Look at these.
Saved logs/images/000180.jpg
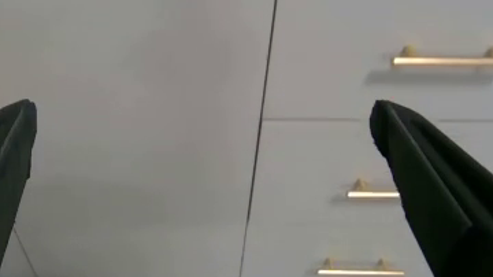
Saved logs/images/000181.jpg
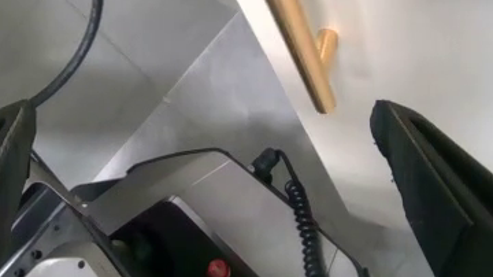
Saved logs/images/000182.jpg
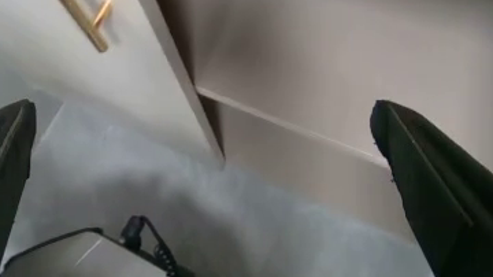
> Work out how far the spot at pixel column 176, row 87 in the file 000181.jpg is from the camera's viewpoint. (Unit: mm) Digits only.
1278
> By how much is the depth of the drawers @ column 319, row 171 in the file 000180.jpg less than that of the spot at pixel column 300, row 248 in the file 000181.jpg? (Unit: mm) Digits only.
151
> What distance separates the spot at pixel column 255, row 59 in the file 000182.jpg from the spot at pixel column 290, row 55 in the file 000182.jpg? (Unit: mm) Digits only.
42
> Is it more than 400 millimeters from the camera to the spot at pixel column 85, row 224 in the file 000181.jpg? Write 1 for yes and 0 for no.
1
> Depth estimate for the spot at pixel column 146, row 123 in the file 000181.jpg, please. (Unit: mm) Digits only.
1286
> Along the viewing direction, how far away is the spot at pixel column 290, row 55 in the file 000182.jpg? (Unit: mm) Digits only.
533
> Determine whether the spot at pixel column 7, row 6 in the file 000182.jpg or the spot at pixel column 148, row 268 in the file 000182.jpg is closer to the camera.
spot at pixel column 7, row 6 in the file 000182.jpg
